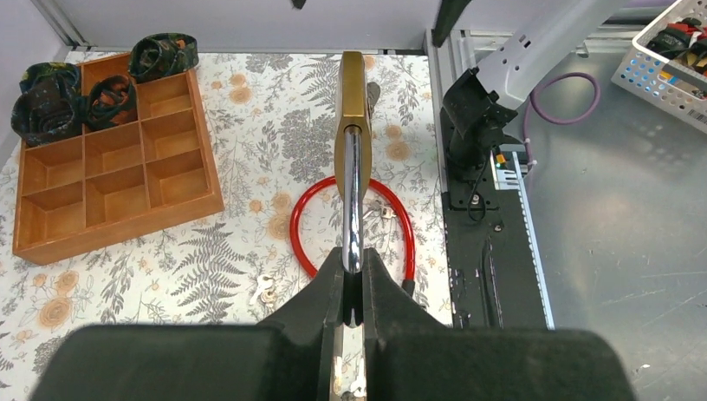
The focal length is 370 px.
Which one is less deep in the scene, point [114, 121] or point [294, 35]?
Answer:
Point [114, 121].
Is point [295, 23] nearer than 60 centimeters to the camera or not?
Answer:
No.
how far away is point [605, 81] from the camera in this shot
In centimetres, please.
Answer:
~68.1 centimeters.
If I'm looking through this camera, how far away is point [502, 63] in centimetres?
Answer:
~44.3 centimeters.
